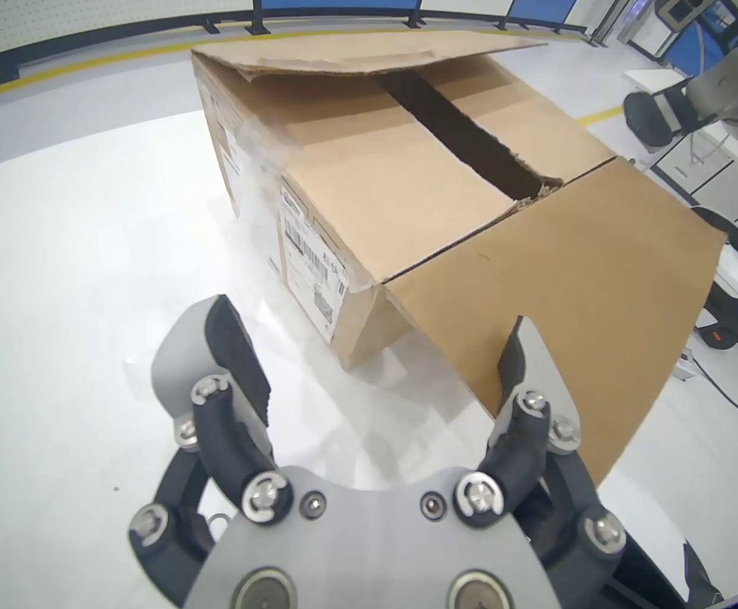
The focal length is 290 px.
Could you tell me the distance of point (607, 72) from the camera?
3.101 meters

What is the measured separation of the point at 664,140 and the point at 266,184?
355 mm

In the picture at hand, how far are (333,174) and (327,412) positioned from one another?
7.75 inches

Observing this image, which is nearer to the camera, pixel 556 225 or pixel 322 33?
pixel 556 225

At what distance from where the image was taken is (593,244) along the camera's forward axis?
17.7 centimetres

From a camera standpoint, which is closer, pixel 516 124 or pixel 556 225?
pixel 556 225

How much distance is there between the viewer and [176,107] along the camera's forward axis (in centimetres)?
136.7

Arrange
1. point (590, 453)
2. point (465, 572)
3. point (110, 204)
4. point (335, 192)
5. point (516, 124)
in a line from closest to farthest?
point (465, 572), point (590, 453), point (335, 192), point (516, 124), point (110, 204)

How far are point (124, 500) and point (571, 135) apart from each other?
1.574 feet

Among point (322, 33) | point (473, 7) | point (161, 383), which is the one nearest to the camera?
point (161, 383)

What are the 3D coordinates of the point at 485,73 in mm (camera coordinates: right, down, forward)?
(122, -245, 286)

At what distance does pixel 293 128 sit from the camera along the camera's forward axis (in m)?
0.172

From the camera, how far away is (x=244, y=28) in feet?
6.014

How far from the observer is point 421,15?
238.5 cm

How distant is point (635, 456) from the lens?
0.308m

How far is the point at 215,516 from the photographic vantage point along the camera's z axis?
204 mm

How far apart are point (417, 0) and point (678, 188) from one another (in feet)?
8.641

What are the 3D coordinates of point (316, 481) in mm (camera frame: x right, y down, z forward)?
(-11, 38, 60)

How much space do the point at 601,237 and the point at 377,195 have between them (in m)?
0.153

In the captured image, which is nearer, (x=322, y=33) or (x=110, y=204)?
(x=110, y=204)

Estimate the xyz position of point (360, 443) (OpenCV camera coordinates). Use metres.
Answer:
(-0.007, 0.123, 0.249)

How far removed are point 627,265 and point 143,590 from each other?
0.392 m

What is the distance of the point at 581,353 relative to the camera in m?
0.138
